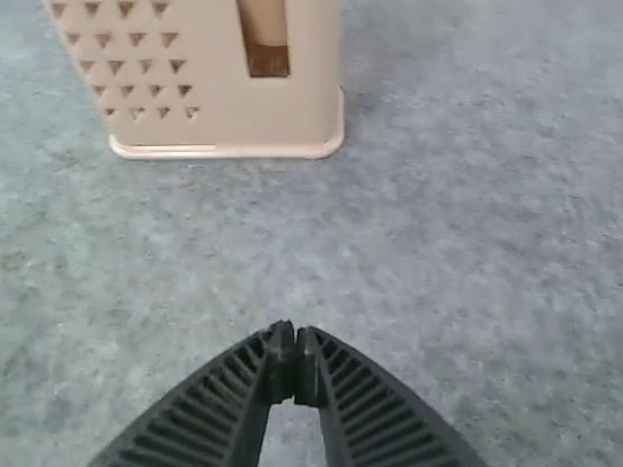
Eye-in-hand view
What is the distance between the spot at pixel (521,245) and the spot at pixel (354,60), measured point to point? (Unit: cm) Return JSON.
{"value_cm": 17.9}
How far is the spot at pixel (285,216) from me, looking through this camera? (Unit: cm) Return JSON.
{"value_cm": 27.8}
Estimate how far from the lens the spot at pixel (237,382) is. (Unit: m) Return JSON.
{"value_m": 0.101}
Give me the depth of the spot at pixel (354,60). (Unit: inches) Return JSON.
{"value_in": 14.0}
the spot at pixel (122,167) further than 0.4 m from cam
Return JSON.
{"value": false}
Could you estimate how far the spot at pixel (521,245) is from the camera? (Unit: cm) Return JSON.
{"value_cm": 25.8}
